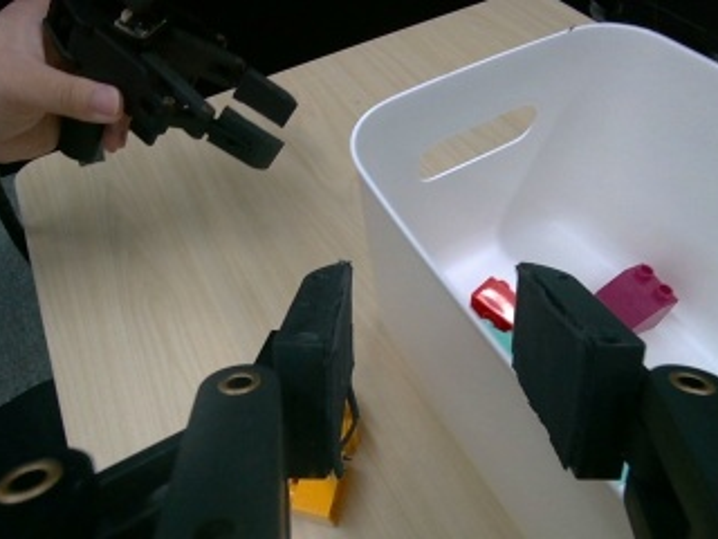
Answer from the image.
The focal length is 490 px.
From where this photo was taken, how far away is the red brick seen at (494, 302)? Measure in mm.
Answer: I'd estimate 278 millimeters.
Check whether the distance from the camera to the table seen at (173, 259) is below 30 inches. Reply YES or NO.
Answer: YES
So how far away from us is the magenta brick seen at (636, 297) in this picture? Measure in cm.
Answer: Maybe 28.0 centimeters.
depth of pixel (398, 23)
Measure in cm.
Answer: Roughly 72.8 centimeters.
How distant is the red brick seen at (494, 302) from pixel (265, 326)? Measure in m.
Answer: Approximately 0.151 meters.
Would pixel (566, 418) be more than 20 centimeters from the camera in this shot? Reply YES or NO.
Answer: NO
